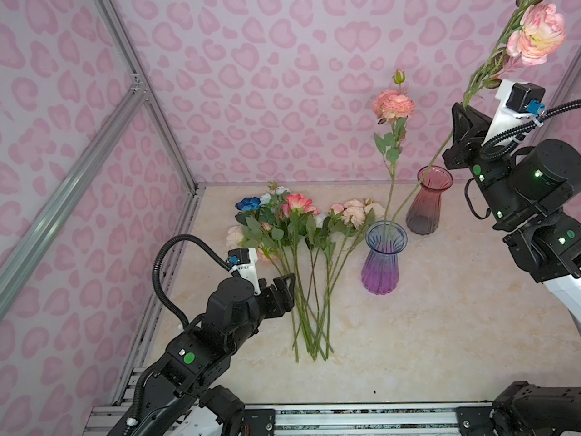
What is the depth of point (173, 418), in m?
0.47
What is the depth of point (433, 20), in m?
0.86
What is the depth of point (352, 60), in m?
0.93
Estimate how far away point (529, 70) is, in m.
0.95
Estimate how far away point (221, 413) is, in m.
0.64
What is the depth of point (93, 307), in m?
0.79
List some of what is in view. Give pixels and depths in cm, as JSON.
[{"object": "aluminium base rail", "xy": [318, 429], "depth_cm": 76.4}, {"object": "blue flower stem", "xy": [246, 203], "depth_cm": 104.5}, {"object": "aluminium diagonal frame bar", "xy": [5, 275], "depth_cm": 55.5}]
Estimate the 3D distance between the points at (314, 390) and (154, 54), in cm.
95.6
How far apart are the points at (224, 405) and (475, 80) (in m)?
0.72
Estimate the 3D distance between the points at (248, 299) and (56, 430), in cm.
54.4
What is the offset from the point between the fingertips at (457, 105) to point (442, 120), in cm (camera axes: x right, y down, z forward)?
-2.2, 2.3, 0.5
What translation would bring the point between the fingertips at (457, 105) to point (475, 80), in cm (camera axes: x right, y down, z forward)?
1.1, -2.3, -4.5
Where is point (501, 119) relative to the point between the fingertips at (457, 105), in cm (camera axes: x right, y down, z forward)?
2.6, 4.8, -9.3
